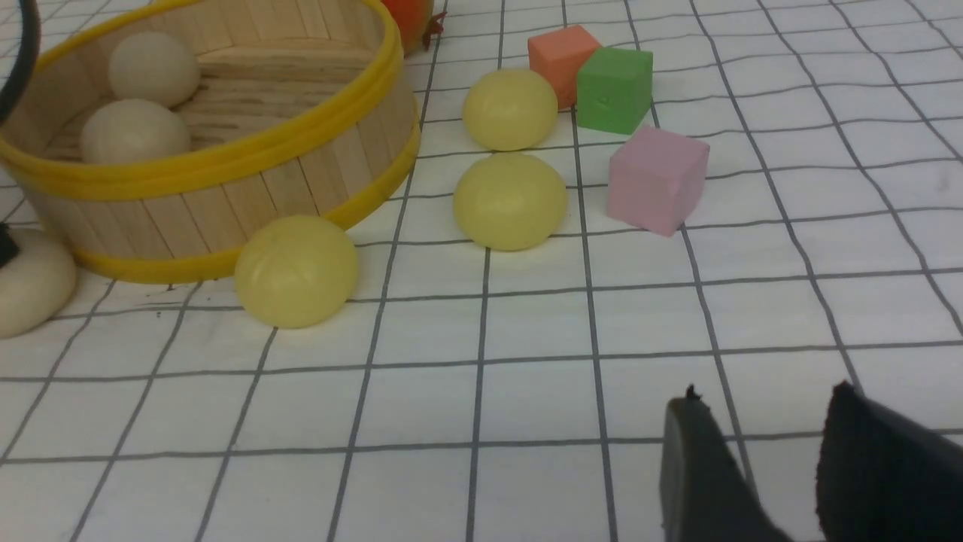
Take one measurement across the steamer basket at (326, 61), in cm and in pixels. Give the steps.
Actual size ≈ 20.1 cm
Edge pixels: (30, 202), (402, 56)
Size in pixels = sqrt((402 - 30)^2 + (202 - 56)^2) = 400 px
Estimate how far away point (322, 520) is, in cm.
24.4
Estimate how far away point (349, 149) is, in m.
0.345
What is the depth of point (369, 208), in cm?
37.0
